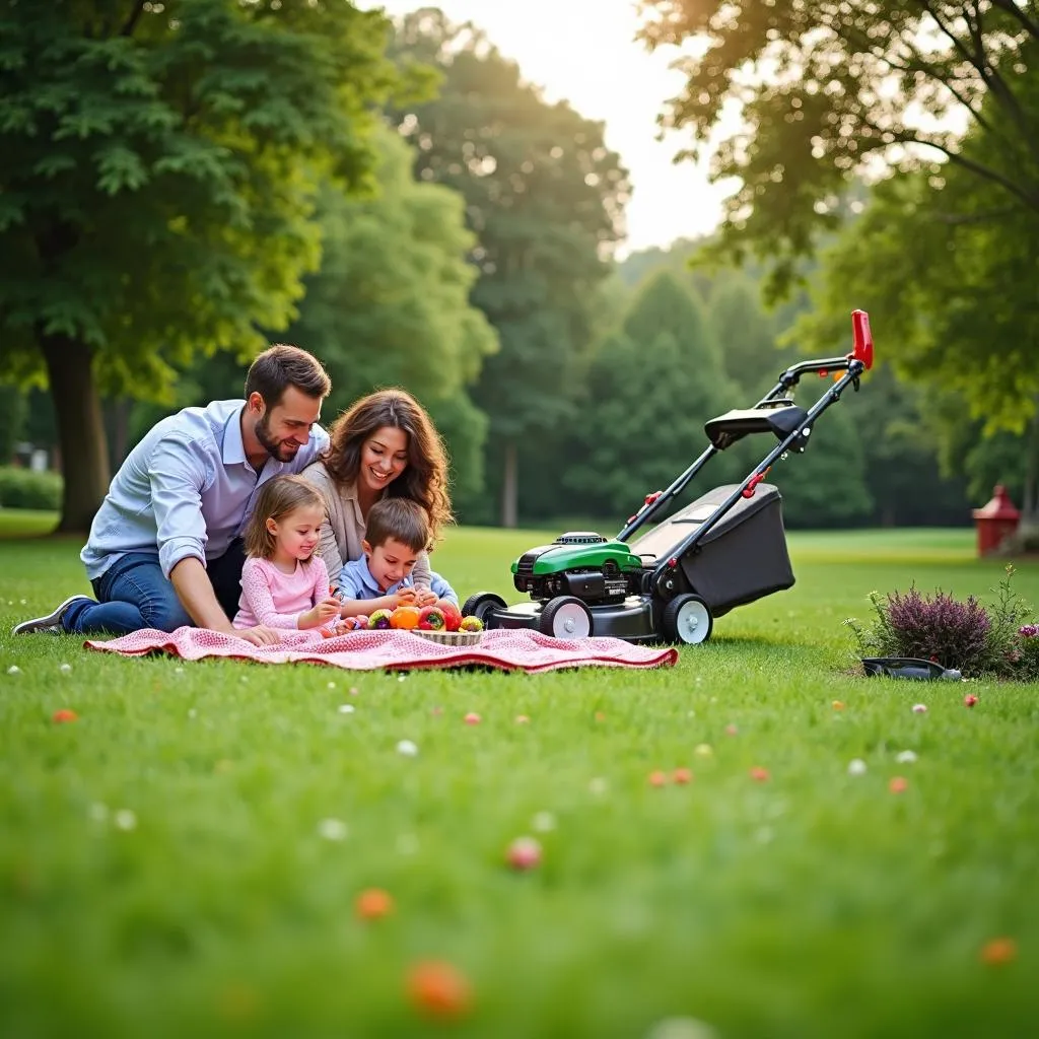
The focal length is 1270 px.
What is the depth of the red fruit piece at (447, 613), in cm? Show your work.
Opposite edges: (442, 599), (456, 631)
Physical span ≈ 16.4 cm
Span in pixels = √((456 − 442)² + (631 − 599)²) = 35 px
Depth = focal length × physical span / span in pixels = 1270 × 16.4 / 35 = 595.1 cm
